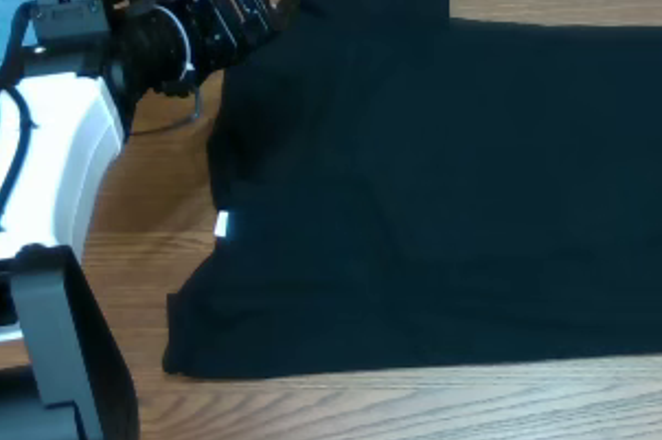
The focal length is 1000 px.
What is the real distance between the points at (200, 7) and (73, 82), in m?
0.185
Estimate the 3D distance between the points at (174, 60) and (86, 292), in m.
0.312
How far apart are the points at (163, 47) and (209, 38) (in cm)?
4.4
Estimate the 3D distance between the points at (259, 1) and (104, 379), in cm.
37.5
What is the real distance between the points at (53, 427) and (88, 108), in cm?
20.9
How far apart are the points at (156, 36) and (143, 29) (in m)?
0.011
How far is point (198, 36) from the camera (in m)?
0.779
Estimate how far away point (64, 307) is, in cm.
47.7
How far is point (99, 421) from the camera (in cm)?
49.3
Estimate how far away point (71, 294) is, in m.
0.479
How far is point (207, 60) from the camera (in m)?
0.793
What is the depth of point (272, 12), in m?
0.788
